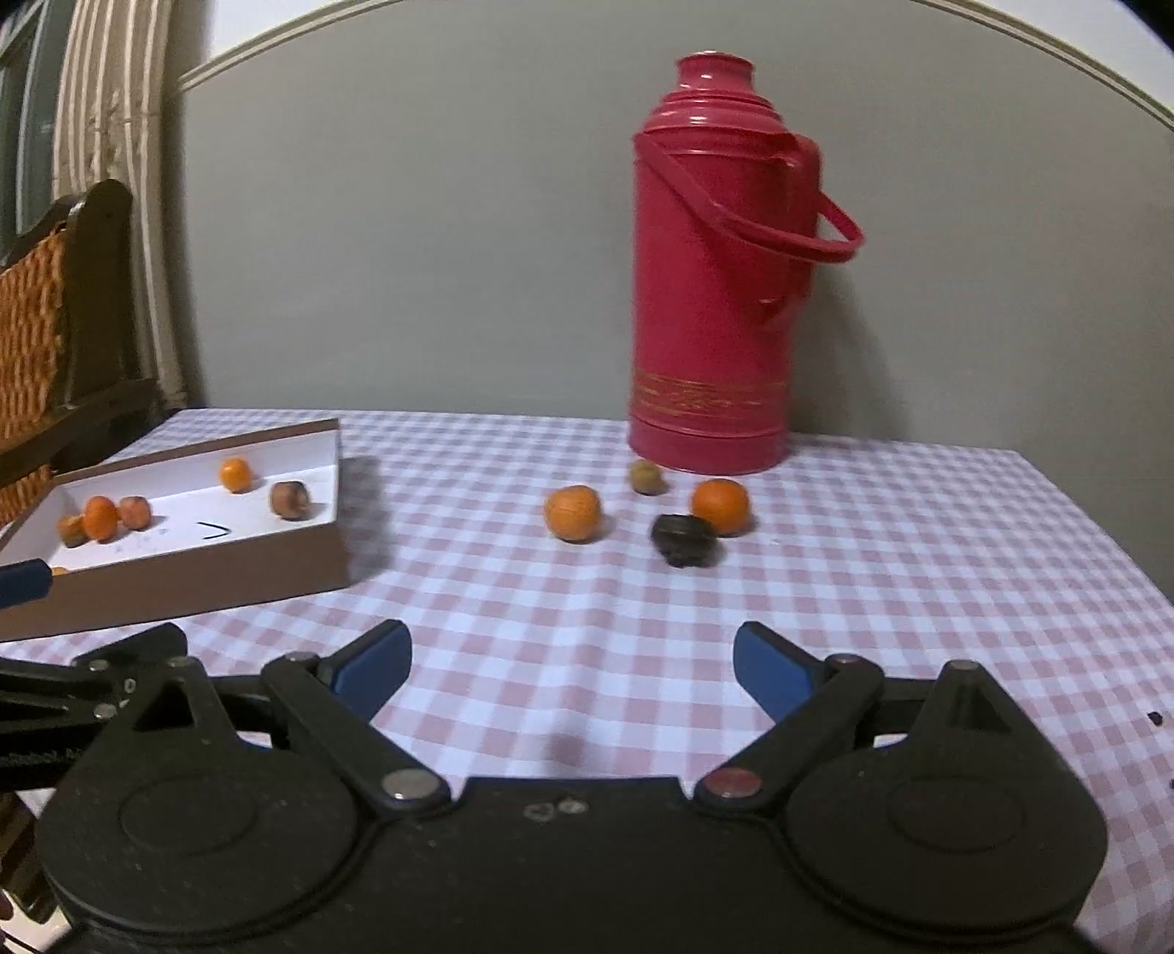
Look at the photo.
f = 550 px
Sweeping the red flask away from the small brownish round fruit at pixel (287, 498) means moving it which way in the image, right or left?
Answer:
right
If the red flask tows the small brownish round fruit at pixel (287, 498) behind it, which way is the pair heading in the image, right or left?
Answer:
right
